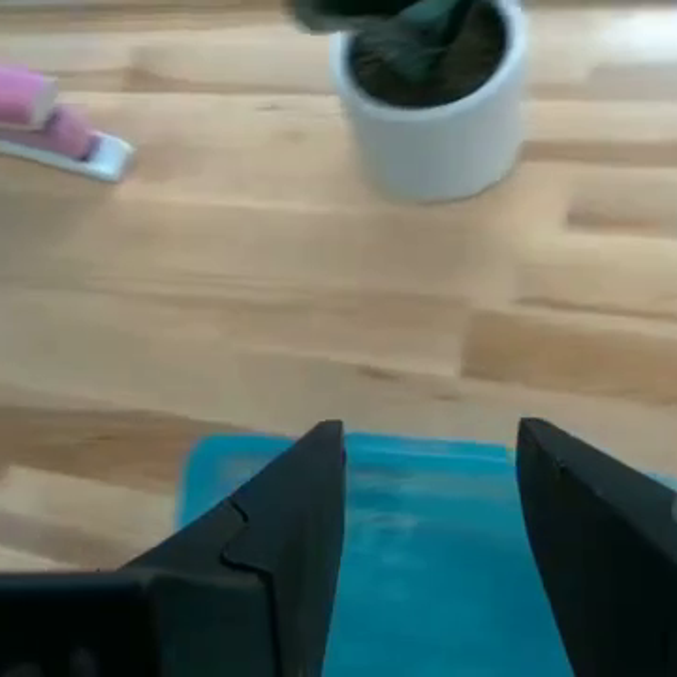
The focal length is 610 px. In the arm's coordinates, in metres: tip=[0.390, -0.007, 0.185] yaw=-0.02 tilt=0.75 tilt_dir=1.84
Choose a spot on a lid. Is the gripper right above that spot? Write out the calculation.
Lid: pixel (390, 536)
Spot straight below the gripper: (511, 520)
Error right in the picture ~ -0.058 m
Error up in the picture ~ -0.007 m
Picture right, in the arm's axes = (cos(yaw), sin(yaw)) = (cos(-0.02), sin(-0.02)) = (1.000, -0.020)
Picture up, in the arm's axes = (-sin(yaw), cos(yaw)) = (0.020, 1.000)
Move = error right * picture right + error up * picture up = -0.058 * (1.000, -0.020) + (-0.007) * (0.020, 1.000) = (-0.058, -0.006) m
New position = tip + move = (0.390, -0.007) + (-0.058, -0.006) = (0.332, -0.013) m
Distance to move = sqrt((-0.058)**2 + (-0.006)**2) = 0.058 m
Lined up (within 0.02 m)? 0.058 >= 0.02, so no
